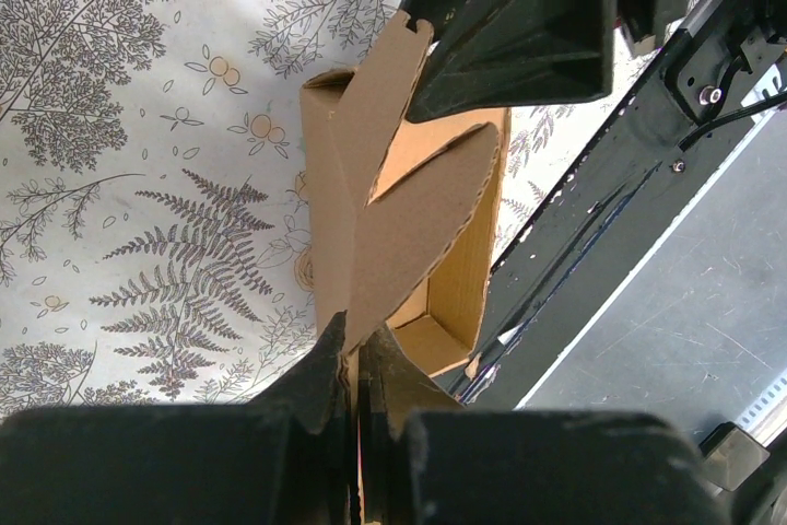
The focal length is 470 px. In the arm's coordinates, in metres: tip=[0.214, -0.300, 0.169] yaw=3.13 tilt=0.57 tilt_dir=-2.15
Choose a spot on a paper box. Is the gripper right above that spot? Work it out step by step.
Paper box: at (420, 223)
Where the gripper would land: (281, 202)
Error right in the image: about 0.001 m
Error up in the image: about 0.044 m, ignoring height (the point only appears below the landing spot because of the viewpoint)
Image right, in the arm's axes = (cos(yaw), sin(yaw)) = (cos(3.13), sin(3.13)) = (-1.000, 0.012)
Image up, in the arm's axes = (-sin(yaw), cos(yaw)) = (-0.012, -1.000)
Move = error right * image right + error up * image up = 0.001 * (-1.000, 0.012) + 0.044 * (-0.012, -1.000) = (-0.002, -0.044) m
New position = tip + move = (0.214, -0.300) + (-0.002, -0.044) = (0.212, -0.344) m
Distance to move = sqrt((-0.002)^2 + (-0.044)^2) = 0.044 m
Lined up (within 0.02 m)? 0.044 >= 0.02, so no
